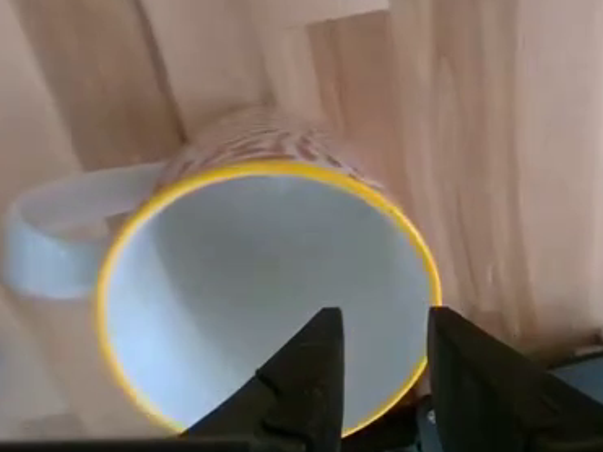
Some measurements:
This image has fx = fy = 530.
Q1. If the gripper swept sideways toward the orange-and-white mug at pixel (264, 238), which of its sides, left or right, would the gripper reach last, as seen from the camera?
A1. left

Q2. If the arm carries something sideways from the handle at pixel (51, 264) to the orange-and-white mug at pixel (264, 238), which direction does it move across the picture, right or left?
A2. right

